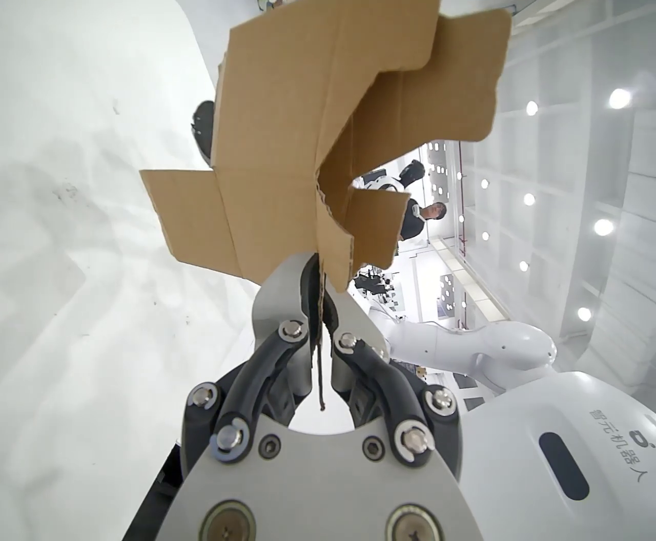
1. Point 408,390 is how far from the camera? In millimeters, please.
71 mm.
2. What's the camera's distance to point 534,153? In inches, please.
169.9 in.
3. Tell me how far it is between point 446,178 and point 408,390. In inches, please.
308.1 in.
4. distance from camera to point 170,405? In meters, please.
0.279 m.
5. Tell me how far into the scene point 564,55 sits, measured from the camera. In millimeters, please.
3240 mm.
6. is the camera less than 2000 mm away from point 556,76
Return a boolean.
False
